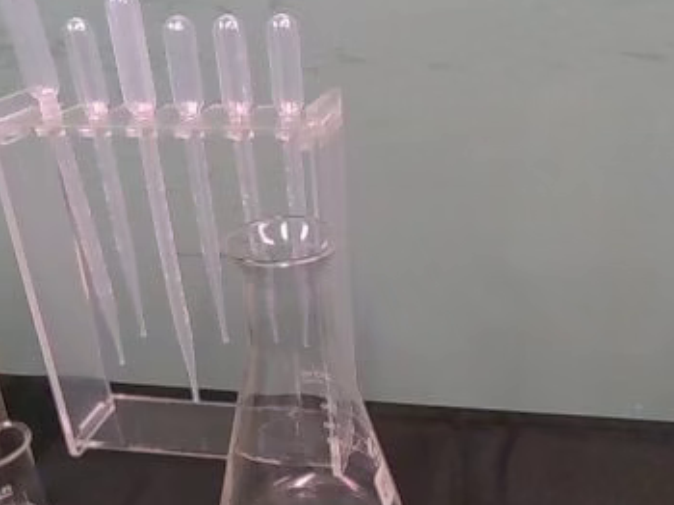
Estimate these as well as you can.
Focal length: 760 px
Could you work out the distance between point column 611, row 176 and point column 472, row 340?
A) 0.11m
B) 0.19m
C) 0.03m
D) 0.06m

B

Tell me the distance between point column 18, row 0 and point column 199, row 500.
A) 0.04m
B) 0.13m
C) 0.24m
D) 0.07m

C

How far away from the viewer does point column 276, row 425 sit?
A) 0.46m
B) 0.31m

B

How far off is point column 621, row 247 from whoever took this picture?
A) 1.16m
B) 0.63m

B

